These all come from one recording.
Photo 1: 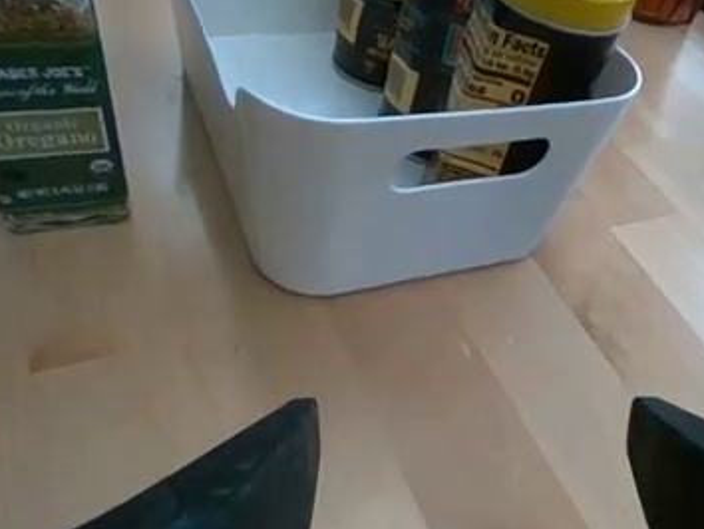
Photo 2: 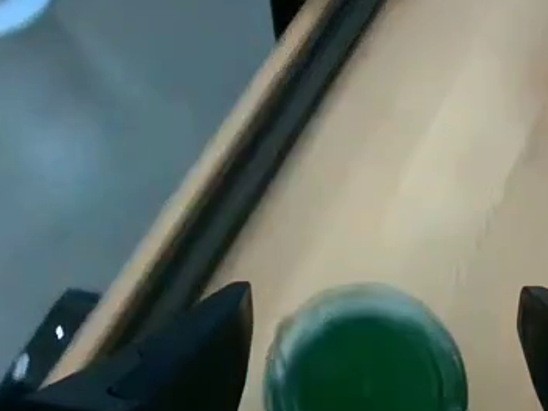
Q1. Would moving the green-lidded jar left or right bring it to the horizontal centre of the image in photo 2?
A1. Left

